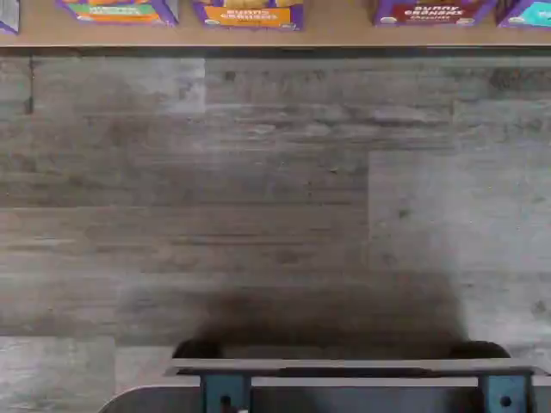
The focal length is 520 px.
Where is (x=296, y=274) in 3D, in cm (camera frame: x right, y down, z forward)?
(2.1, 9.0, 79.2)

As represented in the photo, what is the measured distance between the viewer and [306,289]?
2.599 ft

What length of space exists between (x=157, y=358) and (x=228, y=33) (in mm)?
490

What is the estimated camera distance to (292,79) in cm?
79.0

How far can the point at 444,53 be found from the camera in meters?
0.785

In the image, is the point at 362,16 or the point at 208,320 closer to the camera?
the point at 362,16

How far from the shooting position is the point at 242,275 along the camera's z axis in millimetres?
794

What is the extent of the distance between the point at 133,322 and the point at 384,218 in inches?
16.32

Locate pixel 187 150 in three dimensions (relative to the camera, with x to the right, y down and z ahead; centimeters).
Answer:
(-14.7, -10.1, 79.5)

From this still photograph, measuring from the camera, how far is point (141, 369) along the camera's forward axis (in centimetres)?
79.9

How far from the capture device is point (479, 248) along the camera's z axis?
78.6 cm

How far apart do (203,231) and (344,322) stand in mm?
256

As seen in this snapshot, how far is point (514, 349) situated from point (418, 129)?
361mm

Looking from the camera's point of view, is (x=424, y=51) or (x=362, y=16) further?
(x=424, y=51)

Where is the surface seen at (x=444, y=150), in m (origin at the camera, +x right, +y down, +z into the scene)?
(0.244, -0.099, 0.785)

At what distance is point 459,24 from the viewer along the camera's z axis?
0.702 m

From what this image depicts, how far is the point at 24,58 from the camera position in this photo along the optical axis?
798 mm

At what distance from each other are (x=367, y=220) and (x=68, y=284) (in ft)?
1.535

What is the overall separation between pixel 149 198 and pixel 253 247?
177mm

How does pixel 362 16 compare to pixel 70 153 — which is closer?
pixel 362 16

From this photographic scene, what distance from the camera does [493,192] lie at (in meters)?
0.784
